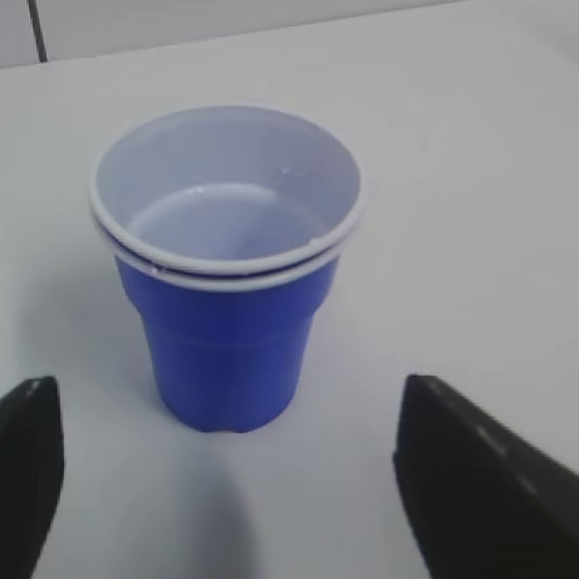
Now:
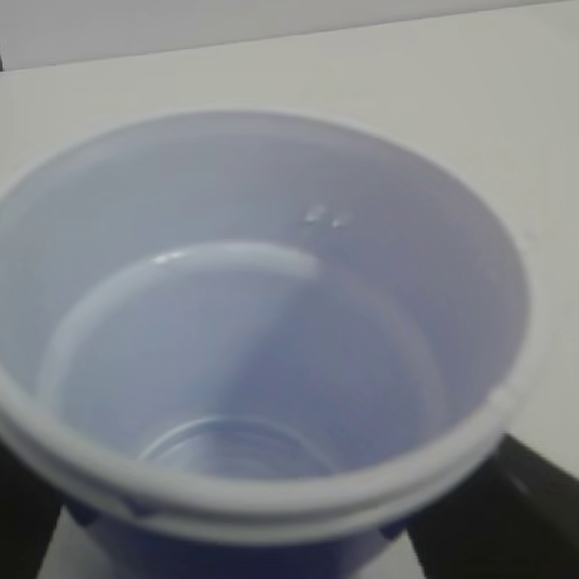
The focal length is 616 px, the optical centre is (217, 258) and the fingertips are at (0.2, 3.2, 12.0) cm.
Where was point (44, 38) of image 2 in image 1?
[80, 33]
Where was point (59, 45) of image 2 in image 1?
[92, 39]
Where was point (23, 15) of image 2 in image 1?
[63, 16]
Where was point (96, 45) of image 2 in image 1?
[121, 38]
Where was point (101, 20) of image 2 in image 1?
[125, 18]
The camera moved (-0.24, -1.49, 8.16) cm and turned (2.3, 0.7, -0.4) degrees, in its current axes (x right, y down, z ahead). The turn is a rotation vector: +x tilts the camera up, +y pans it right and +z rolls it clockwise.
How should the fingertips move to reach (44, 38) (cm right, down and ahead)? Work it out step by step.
Match in image 1: (80, 33)
Lens distortion: small
Without the rotation = (80, 33) rotated by (-2.3, -0.7, 0.4) degrees = (75, 59)
Disparity in x = 75 − 44 = 31 px
Pixels from centre = 75 − 217 = -142 px
Depth = (focal length × move right − pixels from centre × move ahead) / disparity = (616 × (-0.24) − (-142) × 8.16) / 31 = (-147.84 − (-1158.72)) / 31 = 1010.88 / 31 = 32.6 cm
Right of the camera ≈ -9.1 cm
Down from the camera ≈ -11.5 cm
Offset = (right, down, depth) − fingertips = (-9.1, -11.5, 32.6) − (0.2, 3.2, 12.0) = (-9.3, -14.7, 20.6) cm
Between the fingers? no
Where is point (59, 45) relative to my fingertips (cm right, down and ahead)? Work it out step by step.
Match in image 1: (92, 39)
Lens distortion: small
Without the rotation = (92, 39) rotated by (-2.3, -0.7, 0.4) degrees = (87, 65)
Disparity in x = 87 − 59 = 28 px
Pixels from centre = 87 − 217 = -130 px
Depth = (focal length × move right − pixels from centre × move ahead) / disparity = (616 × (-0.24) − (-130) × 8.16) / 28 = (-147.84 − (-1060.8)) / 28 = 912.96 / 28 = 32.6 cm
Right of the camera ≈ -8.3 cm
Down from the camera ≈ -11.1 cm
Offset = (right, down, depth) − fingertips = (-8.3, -11.1, 32.6) − (0.2, 3.2, 12.0) = (-8.5, -14.3, 20.6) cm
Between the fingers? no
